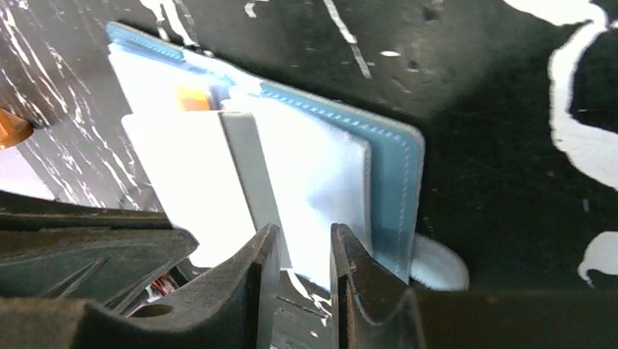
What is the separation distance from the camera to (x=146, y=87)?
0.609 feet

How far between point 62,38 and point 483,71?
0.813 ft

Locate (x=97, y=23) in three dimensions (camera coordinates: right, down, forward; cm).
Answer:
(-10.1, -7.3, 20.8)

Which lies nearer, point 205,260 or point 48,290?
point 48,290

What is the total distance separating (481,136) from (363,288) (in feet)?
0.156

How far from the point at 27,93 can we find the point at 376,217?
0.373 m

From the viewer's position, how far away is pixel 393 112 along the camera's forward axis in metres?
0.116

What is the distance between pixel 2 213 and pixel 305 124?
119 mm

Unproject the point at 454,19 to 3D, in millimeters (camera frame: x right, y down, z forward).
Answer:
(31, -33, 90)

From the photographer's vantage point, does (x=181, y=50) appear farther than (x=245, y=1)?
Yes

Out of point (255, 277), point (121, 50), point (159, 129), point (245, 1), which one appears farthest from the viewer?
point (121, 50)

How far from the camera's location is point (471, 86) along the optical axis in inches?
3.78

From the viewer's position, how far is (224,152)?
15.7 cm

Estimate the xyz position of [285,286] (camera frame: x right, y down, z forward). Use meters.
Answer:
(-0.013, 0.064, 0.240)

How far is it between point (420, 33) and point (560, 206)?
5.2 cm

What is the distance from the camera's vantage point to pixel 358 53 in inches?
4.43

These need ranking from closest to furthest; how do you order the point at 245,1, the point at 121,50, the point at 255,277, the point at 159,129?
1. the point at 255,277
2. the point at 245,1
3. the point at 159,129
4. the point at 121,50

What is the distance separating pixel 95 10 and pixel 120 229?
10.5cm

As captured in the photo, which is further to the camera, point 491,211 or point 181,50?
point 181,50

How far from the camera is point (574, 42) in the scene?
0.077m

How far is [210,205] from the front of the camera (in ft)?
0.577

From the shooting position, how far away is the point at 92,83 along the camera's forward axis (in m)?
0.260

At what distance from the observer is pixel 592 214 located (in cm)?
9.3
